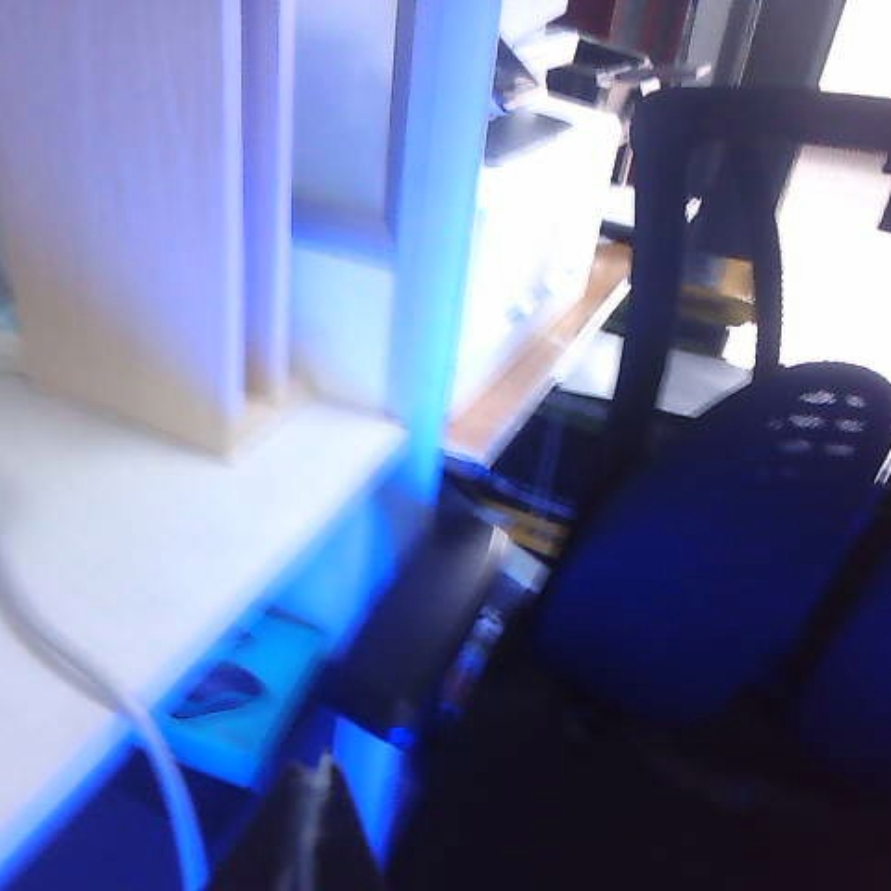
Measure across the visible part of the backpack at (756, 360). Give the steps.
Actual size ≈ 56.5 cm
Endpoints: (756, 90), (756, 689)
Size in the image = 689 - 90 = 599 px
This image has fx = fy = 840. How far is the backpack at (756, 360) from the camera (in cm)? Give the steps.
Distance from the camera = focal length · actual size / size in the image = 840 · 56.5 / 599 = 79.2 cm
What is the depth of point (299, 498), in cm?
59.2
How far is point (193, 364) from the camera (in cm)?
59.5
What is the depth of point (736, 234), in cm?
81.7
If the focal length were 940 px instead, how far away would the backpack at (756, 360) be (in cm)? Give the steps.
Distance from the camera = focal length · actual size / size in the image = 940 · 56.5 / 599 = 88.7 cm
